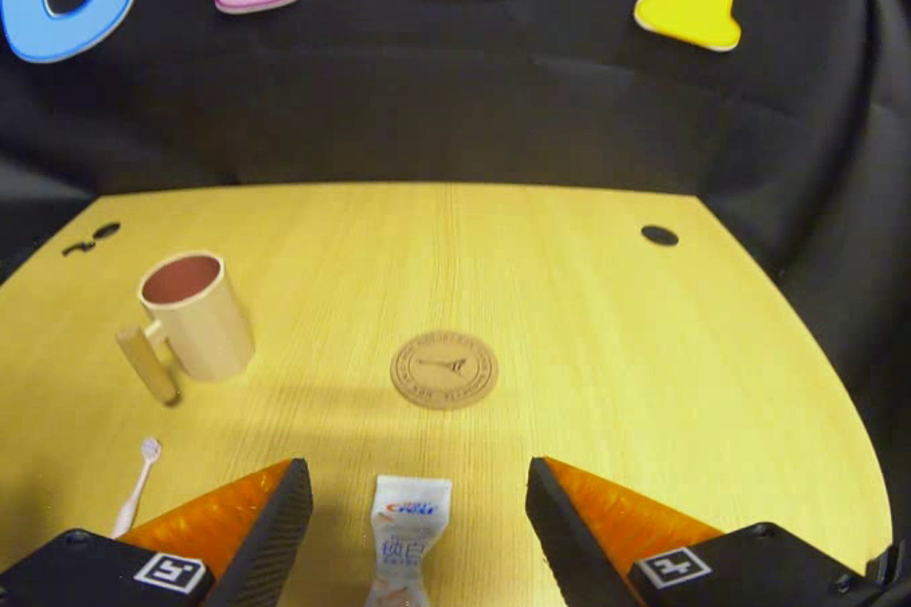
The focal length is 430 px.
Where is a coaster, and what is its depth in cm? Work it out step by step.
Location: (445, 368)
Endpoints: (390, 370), (497, 370)
Size in the image = 497 - 390 = 107 px
Physical size: about 9.1 cm
Distance from the camera = focal length * physical size / size in the image = 430 * 9.1 / 107 = 36.6 cm
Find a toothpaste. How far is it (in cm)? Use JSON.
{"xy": [399, 571], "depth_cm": 20.6}
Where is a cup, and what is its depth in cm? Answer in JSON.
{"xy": [196, 316], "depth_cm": 30.9}
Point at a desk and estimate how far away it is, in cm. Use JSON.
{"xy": [613, 322], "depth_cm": 38.8}
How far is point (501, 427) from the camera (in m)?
0.302
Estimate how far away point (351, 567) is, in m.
0.212
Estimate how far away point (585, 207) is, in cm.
58.9
